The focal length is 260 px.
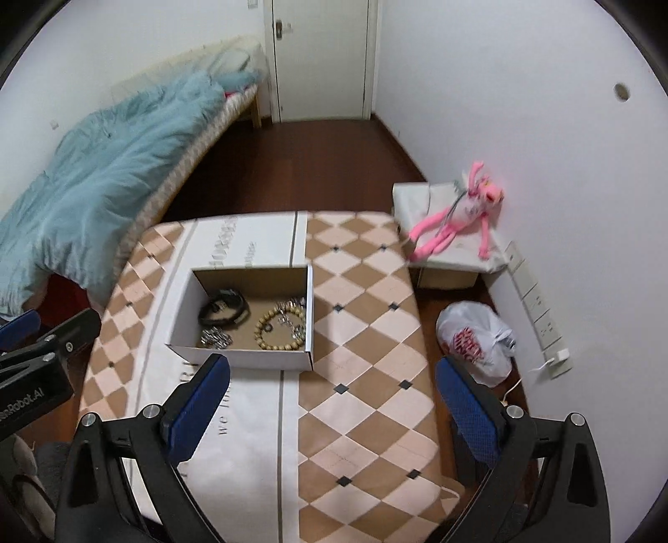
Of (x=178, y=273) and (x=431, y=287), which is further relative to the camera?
(x=431, y=287)

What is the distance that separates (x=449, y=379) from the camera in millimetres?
97

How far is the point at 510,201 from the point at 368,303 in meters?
0.642

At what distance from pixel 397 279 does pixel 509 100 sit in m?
0.717

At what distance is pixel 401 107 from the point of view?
1.381 m

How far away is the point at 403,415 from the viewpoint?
281mm

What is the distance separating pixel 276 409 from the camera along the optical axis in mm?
286

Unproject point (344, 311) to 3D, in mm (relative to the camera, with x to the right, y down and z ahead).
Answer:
(18, 40, 371)

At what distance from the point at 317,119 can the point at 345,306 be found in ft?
7.594

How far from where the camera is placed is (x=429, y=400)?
0.290m

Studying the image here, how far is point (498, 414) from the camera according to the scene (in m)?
0.065

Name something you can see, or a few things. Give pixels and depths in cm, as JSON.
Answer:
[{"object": "whole white plastic bag", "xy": [476, 341], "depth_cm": 60.2}, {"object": "pink plush toy", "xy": [455, 222], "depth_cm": 80.0}]

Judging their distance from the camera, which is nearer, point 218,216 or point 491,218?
point 491,218

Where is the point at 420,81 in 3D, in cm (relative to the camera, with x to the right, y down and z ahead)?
(47.9, -110.7, 102.1)

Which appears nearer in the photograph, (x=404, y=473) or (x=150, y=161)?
(x=404, y=473)

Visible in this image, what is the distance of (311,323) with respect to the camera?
0.284 meters

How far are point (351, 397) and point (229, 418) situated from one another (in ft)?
0.517

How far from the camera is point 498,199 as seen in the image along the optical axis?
0.670 meters
